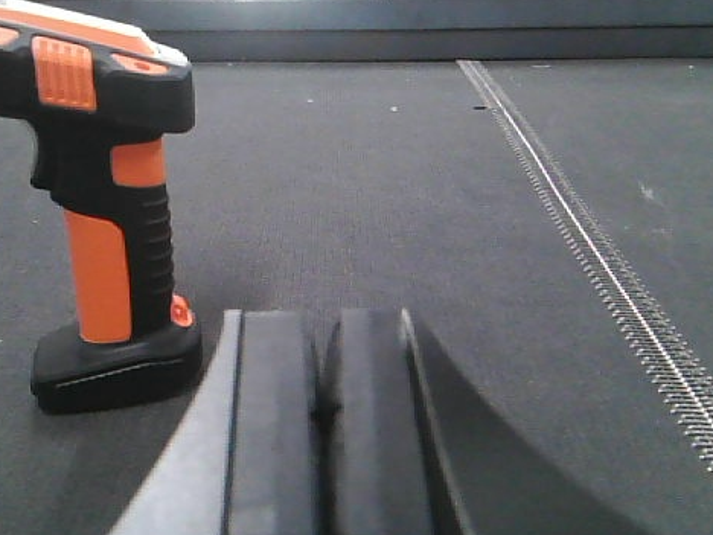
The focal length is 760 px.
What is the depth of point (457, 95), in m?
0.821
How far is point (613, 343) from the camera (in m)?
0.394
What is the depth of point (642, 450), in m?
0.323
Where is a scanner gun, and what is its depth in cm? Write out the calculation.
Pixel: (83, 197)
Edge pixels: (52, 7), (103, 408)
Size in pixels = sqrt((103 - 52)**2 + (408 - 7)**2) = 404 px
Real size ~ 18.2 cm
Distance = focal length * real size / size in pixels = 760 * 18.2 / 404 = 34.2 cm
